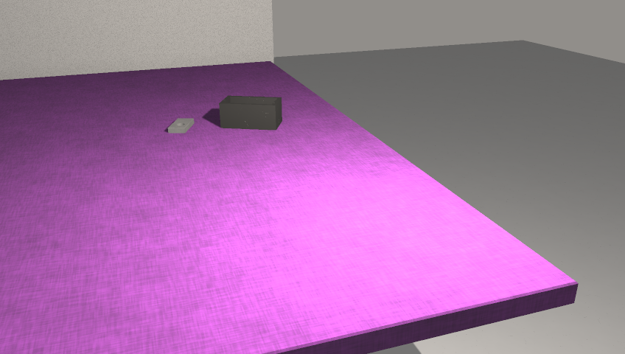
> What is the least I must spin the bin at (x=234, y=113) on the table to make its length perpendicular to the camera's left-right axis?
approximately 81 deg
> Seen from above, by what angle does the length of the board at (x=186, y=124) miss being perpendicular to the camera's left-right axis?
approximately 5 deg
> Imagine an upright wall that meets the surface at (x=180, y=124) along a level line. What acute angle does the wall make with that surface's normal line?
approximately 1 deg
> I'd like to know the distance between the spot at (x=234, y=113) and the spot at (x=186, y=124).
approximately 10.2 cm
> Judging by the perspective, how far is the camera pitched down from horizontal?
approximately 23 deg
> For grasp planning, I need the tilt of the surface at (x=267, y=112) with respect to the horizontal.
approximately 90 deg
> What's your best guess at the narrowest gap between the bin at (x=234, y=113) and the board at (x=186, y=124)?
approximately 6.4 cm
